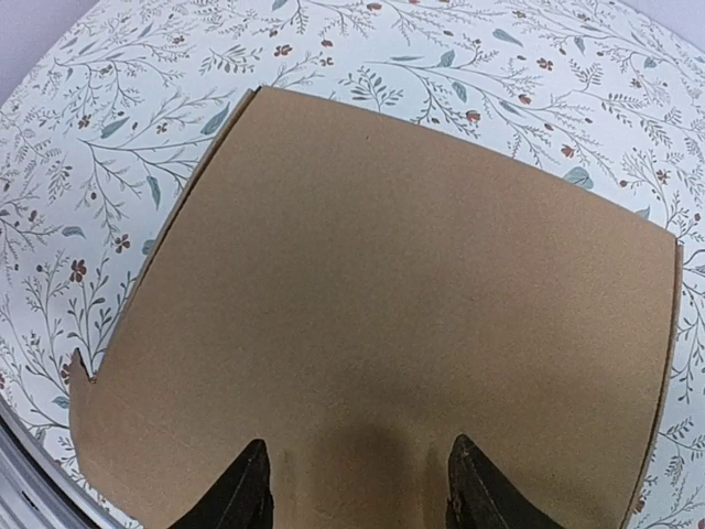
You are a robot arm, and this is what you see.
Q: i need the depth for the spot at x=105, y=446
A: 13.6 cm
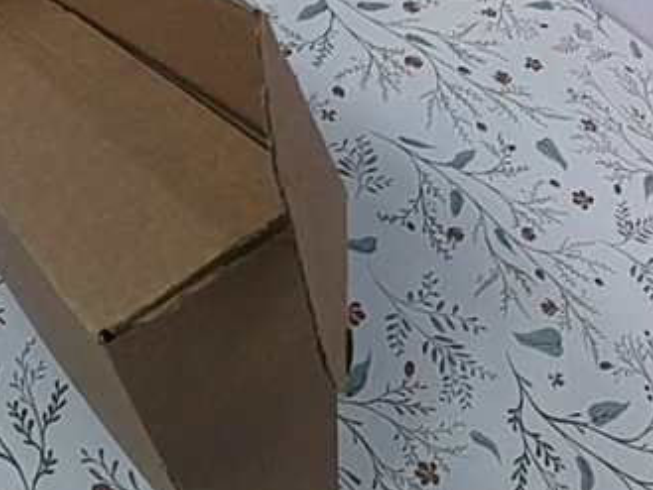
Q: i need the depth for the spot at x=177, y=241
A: 15.0 cm
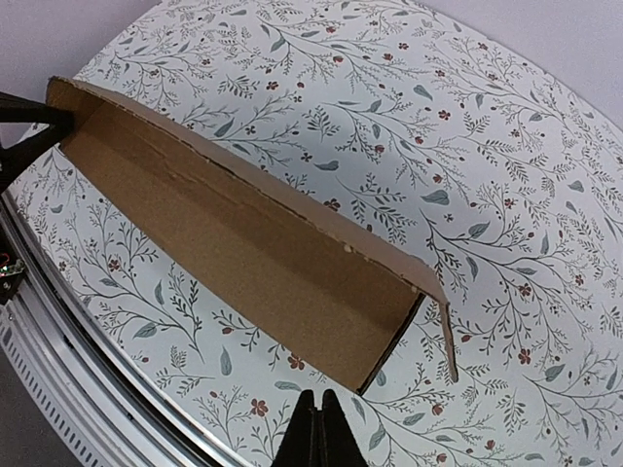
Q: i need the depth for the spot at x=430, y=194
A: 36.3 cm
